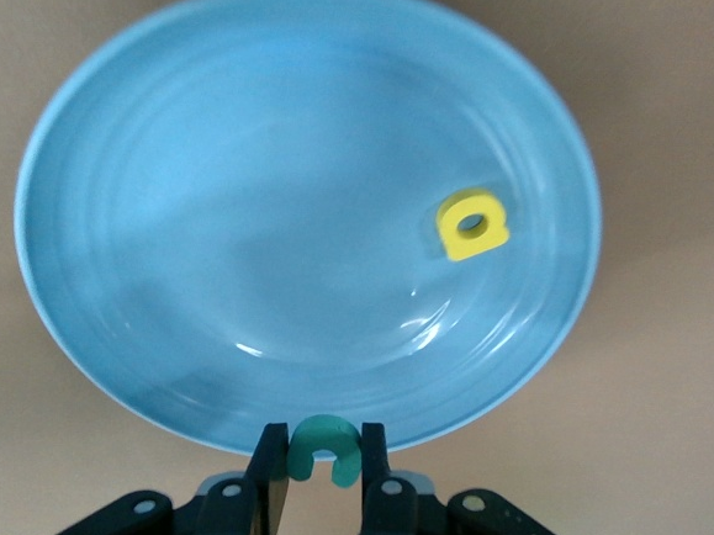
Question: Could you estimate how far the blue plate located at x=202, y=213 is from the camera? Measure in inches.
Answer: 6.6 in.

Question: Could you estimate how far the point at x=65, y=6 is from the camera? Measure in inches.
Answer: 5.3 in.

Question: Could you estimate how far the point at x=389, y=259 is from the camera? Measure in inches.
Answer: 7.2 in.

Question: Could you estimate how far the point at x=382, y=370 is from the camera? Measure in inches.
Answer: 8.4 in.

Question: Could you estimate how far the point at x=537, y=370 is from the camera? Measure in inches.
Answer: 7.7 in.

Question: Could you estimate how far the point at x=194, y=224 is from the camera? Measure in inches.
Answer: 6.7 in.

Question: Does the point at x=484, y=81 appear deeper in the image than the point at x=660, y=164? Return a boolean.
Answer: False

